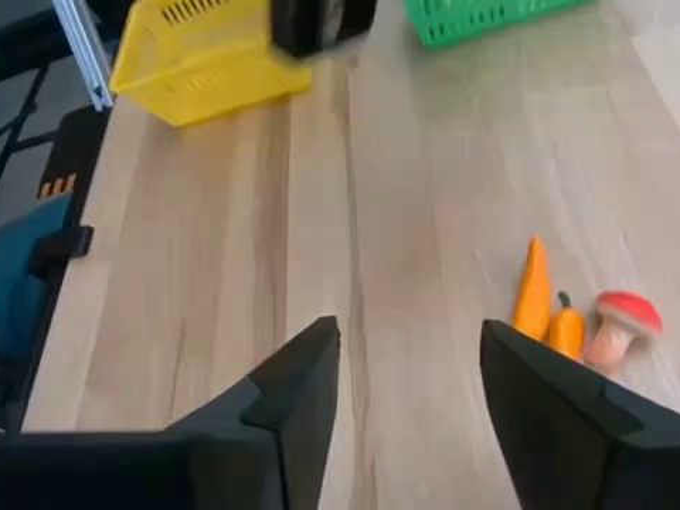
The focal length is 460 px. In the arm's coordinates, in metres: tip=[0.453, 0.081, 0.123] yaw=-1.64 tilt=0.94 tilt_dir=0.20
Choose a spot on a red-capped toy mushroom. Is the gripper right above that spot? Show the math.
Red-capped toy mushroom: pixel (631, 319)
Going straight down, the gripper lands at: (485, 428)
Offset right in the picture ≈ 0.067 m
Offset up in the picture ≈ 0.036 m
Picture right, in the arm's axes = (cos(yaw), sin(yaw)) = (cos(-1.64), sin(-1.64)) = (-0.069, -0.998)
Picture up, in the arm's axes = (-sin(yaw), cos(yaw)) = (0.998, -0.069)
Move = offset right · picture right + offset up · picture up = 0.067 · (-0.069, -0.998) + 0.036 · (0.998, -0.069) = (0.031, -0.069) m
New position = tip + move = (0.453, 0.081) + (0.031, -0.069) = (0.484, 0.012) m
Distance to move = √(0.031² + (-0.069)²) = 0.076 m
Lined up (within 0.02 m)? 0.076 ≥ 0.02, so no
